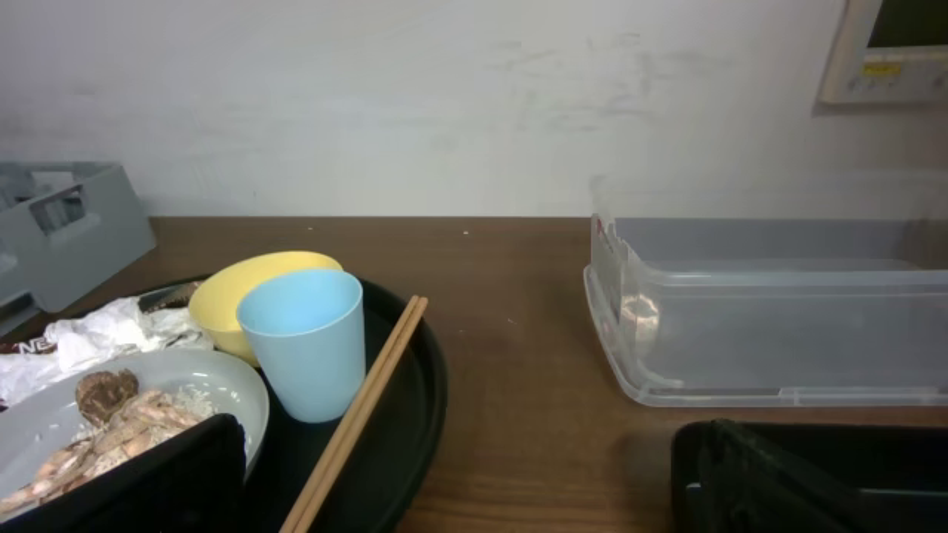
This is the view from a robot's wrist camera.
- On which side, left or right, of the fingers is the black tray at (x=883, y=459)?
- Right.
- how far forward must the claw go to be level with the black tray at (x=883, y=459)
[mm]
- 119 mm.
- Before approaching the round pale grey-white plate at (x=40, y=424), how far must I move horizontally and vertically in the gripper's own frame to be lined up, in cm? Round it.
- Left by 29 cm / down by 16 cm.
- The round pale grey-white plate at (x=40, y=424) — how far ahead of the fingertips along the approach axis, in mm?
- 173 mm.
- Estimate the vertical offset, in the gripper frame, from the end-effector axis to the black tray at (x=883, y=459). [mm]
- Down by 130 mm.
